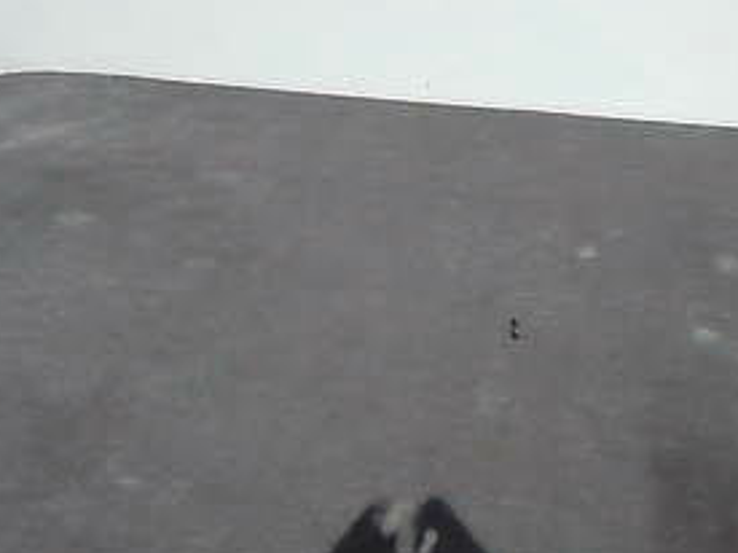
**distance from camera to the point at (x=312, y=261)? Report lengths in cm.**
53.8 centimeters

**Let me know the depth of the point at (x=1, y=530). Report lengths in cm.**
36.6 centimeters

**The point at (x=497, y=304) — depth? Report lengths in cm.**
50.5 centimeters

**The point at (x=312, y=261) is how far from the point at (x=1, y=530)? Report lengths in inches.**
8.2 inches

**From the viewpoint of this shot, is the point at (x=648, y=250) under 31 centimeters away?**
no

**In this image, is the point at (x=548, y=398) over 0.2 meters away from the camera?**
yes

